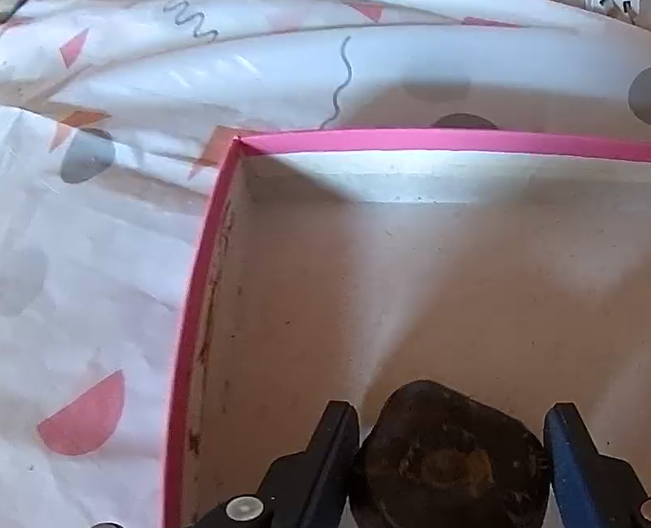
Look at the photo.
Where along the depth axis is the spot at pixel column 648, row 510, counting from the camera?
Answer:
0.061 m
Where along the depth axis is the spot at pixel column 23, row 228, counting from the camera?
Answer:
0.190 m
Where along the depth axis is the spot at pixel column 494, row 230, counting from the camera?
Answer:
0.159 m
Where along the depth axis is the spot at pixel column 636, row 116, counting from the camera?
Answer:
0.186 m
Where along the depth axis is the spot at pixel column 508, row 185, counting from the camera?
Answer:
0.158 m
